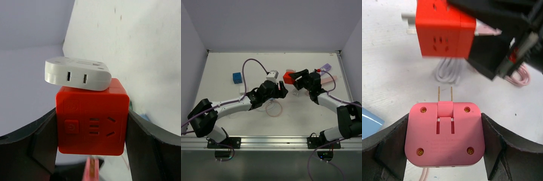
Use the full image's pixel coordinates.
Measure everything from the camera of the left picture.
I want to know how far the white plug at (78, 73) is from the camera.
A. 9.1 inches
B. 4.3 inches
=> B. 4.3 inches
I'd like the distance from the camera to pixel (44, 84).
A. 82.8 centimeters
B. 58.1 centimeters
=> A. 82.8 centimeters
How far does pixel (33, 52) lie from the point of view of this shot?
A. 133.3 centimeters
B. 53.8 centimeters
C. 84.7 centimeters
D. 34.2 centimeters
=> C. 84.7 centimeters
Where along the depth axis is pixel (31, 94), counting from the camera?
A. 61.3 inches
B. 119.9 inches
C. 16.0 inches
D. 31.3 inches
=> D. 31.3 inches
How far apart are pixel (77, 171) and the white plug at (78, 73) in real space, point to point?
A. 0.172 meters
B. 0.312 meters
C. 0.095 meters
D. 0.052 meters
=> A. 0.172 meters
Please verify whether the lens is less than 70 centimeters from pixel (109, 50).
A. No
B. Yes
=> B. Yes
